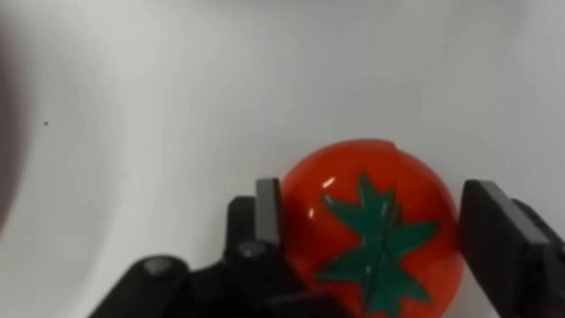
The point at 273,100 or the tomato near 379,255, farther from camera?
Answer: the point at 273,100
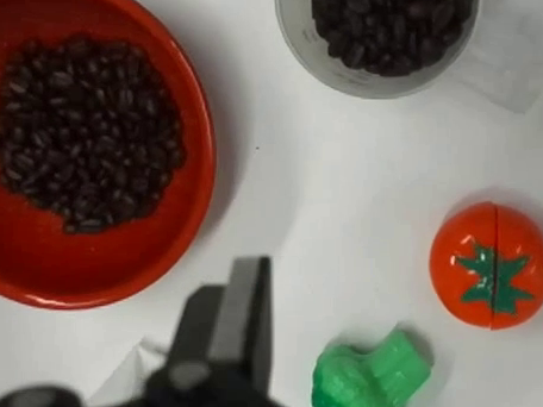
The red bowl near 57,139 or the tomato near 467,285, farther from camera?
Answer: the red bowl
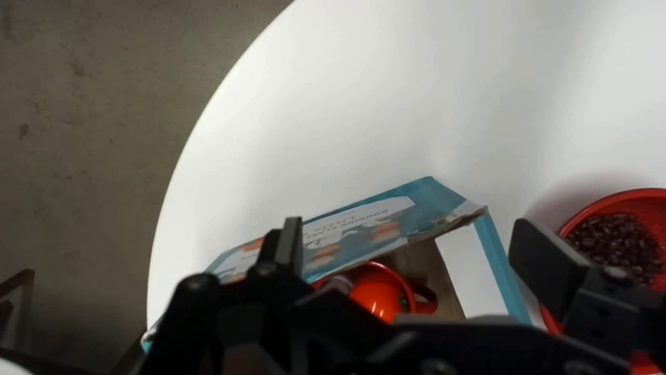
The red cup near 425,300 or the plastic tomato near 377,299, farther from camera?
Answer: the red cup
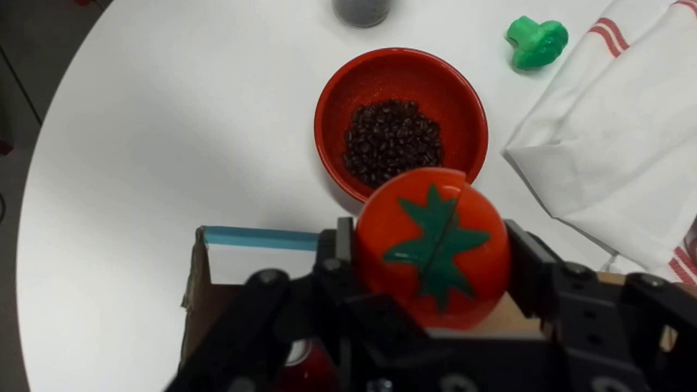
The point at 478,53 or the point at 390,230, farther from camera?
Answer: the point at 478,53
